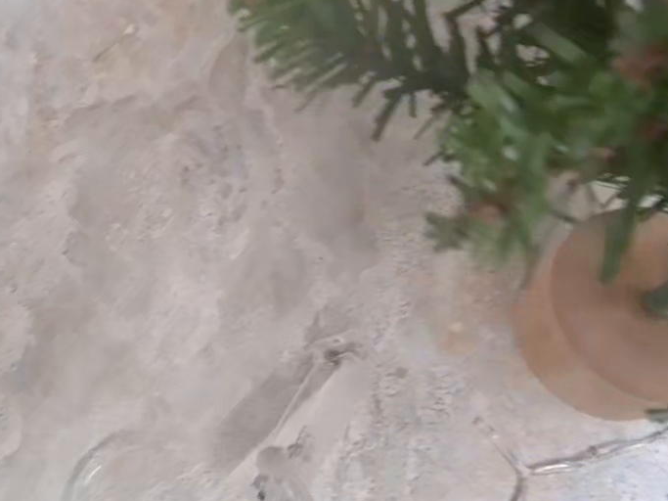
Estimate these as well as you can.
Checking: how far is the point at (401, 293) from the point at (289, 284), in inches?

2.1 in

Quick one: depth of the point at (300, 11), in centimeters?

16.0 cm

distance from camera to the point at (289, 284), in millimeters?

345 mm

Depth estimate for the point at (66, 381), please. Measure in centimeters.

32.2 cm

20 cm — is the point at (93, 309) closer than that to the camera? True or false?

false

